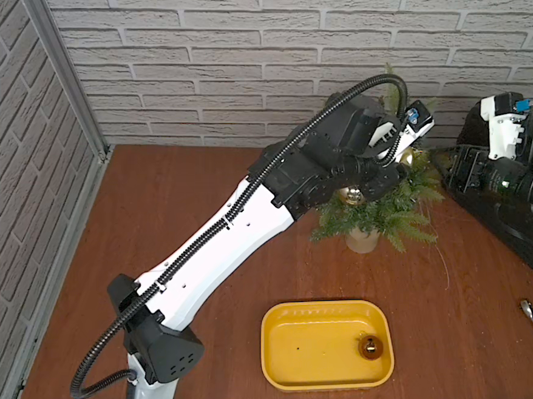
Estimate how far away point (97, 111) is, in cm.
117.1
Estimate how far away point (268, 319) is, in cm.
85.9
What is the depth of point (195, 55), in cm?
104.9
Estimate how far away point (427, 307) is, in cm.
94.2
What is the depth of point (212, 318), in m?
0.923
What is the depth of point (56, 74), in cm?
104.1
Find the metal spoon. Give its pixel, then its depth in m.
(527, 306), 0.921 m
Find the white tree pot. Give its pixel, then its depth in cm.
(358, 243), 100.3 cm
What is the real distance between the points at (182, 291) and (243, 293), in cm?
51.3
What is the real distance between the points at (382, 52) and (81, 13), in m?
0.685
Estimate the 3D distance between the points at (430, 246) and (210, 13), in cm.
73.2
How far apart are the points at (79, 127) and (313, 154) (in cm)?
86.9
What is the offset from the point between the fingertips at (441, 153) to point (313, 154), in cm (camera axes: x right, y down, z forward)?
-21.4, 1.7, -17.6
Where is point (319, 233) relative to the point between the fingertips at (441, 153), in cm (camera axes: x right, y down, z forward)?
-18.1, 14.8, 22.9
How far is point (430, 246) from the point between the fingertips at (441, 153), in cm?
39.6
